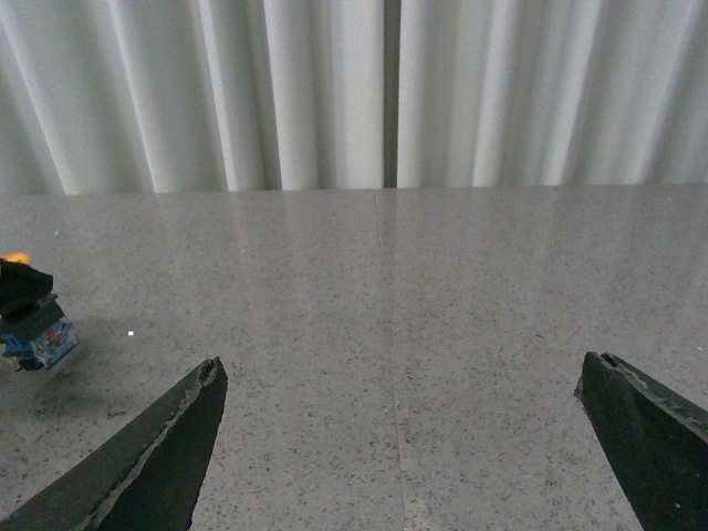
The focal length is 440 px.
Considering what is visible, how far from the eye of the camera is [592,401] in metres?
0.097

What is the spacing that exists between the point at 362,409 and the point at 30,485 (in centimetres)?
19.9

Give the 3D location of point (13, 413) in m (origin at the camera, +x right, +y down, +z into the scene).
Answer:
(-0.232, 0.097, 0.297)

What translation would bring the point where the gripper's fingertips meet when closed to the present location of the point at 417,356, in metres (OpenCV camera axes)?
(0.041, 0.044, 0.241)

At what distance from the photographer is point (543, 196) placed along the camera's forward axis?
63.9cm

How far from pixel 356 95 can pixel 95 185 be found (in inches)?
17.01

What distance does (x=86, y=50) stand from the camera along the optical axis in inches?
23.71

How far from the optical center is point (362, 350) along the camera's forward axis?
1.145ft

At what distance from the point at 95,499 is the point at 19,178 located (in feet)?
2.694

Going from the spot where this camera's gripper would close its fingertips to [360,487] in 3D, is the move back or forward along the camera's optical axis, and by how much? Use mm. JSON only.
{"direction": "forward", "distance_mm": 148}

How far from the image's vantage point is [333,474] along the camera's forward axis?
25.6cm

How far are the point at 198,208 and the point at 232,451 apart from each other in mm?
422

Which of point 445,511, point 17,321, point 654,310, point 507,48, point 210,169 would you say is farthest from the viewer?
point 210,169

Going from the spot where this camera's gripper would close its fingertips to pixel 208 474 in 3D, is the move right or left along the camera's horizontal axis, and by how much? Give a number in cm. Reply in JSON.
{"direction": "left", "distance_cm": 9.3}

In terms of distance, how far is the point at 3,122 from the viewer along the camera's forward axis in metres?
0.650

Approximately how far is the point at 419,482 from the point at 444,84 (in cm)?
54.2

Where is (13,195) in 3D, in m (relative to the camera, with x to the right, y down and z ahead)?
(-0.529, -0.117, 0.677)

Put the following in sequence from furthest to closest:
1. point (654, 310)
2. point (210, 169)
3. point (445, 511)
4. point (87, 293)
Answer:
point (210, 169)
point (87, 293)
point (654, 310)
point (445, 511)

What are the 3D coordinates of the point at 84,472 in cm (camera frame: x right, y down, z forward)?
(-4.0, 3.0, 6.5)

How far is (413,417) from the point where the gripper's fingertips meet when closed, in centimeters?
20.7

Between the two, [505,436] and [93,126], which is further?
[93,126]

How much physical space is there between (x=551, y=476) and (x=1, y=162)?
82.8 centimetres

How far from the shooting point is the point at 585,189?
0.659 metres

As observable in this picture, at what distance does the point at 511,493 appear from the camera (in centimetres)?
24.4

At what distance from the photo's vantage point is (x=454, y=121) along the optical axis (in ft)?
2.140

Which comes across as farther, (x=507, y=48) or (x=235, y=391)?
(x=507, y=48)
